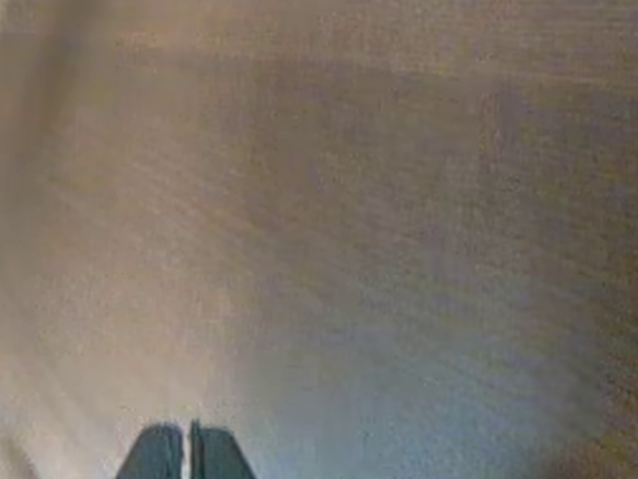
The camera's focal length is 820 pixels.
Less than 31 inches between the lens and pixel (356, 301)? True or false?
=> True.
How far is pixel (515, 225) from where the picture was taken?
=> 10.8 inches.
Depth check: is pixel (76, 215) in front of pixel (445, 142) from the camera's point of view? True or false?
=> False.
